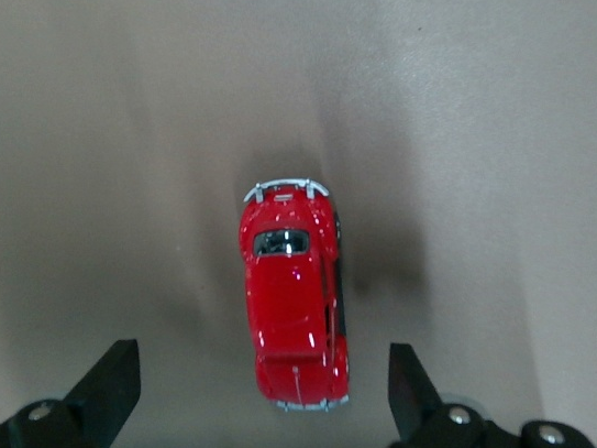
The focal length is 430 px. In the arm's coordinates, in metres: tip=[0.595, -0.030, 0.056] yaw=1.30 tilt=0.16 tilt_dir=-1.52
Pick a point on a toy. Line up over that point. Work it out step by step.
Toy: at (294, 302)
Spot straight below the gripper: (278, 327)
Error right in the picture ≈ 0.007 m
Error up in the picture ≈ 0.012 m
Picture right, in the arm's axes = (cos(yaw), sin(yaw)) = (cos(1.30), sin(1.30)) = (0.267, 0.964)
Picture up, in the arm's axes = (-sin(yaw), cos(yaw)) = (-0.964, 0.267)
Move = error right * picture right + error up * picture up = 0.007 * (0.267, 0.964) + 0.012 * (-0.964, 0.267) = (-0.010, 0.010) m
Target = tip + move = (0.595, -0.030) + (-0.010, 0.010) = (0.585, -0.020) m
Length of the move = sqrt((-0.010)^2 + 0.010^2) = 0.014 m
Already lined up (within 0.02 m)? 0.014 < 0.02, so yes
